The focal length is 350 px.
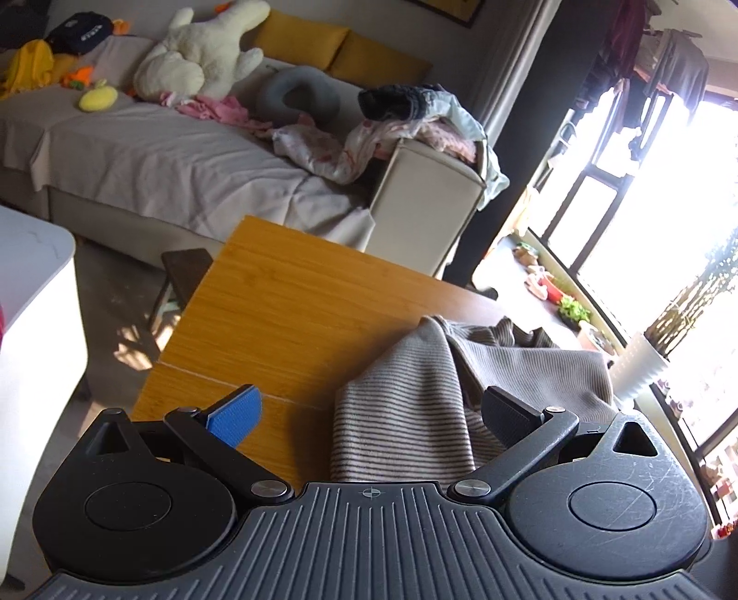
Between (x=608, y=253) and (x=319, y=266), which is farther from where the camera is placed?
(x=608, y=253)

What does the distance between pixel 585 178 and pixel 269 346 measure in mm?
3671

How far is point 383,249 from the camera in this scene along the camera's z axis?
873mm

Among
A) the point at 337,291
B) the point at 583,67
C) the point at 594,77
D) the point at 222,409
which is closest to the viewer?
the point at 222,409

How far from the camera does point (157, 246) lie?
0.861m

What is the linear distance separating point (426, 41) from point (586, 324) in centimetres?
199.8

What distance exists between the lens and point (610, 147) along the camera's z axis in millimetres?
2506

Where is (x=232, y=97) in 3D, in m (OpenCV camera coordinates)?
(-0.513, -0.779, 1.059)

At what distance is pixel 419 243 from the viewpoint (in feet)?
2.837

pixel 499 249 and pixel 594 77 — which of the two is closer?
pixel 594 77

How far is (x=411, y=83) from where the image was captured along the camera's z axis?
4.189ft

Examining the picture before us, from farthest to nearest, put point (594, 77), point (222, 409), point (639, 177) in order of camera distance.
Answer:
point (639, 177) > point (594, 77) > point (222, 409)

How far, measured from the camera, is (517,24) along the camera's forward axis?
85.0 centimetres

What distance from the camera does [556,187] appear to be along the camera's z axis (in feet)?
10.812

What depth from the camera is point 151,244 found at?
2.814ft

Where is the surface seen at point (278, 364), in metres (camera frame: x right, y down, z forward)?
(-0.070, 0.046, 0.256)

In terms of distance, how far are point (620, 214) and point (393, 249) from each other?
8.604 ft

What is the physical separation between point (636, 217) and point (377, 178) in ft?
8.339

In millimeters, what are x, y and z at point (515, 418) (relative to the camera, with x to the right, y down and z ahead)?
(50, 39, 107)

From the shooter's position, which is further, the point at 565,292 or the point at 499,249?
the point at 499,249

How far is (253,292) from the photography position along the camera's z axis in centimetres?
31.1

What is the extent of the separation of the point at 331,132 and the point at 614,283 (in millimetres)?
2441

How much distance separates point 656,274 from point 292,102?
2.550 metres
